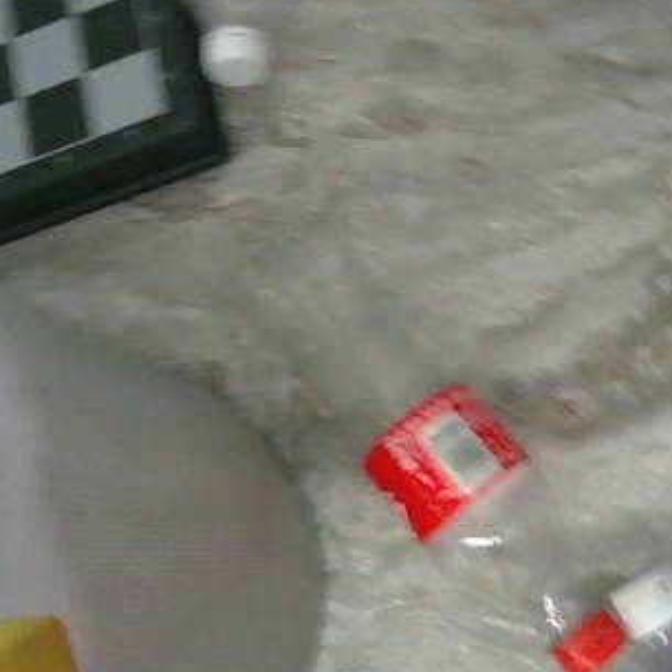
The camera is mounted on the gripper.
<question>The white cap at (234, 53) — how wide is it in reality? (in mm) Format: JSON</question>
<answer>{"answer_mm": 36}</answer>
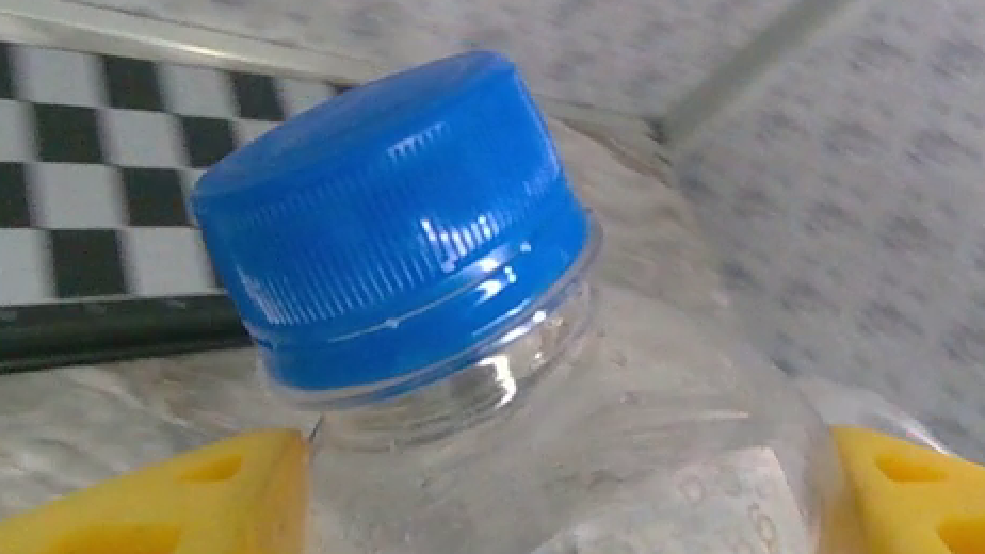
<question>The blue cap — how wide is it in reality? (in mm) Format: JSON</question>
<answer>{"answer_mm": 34}</answer>
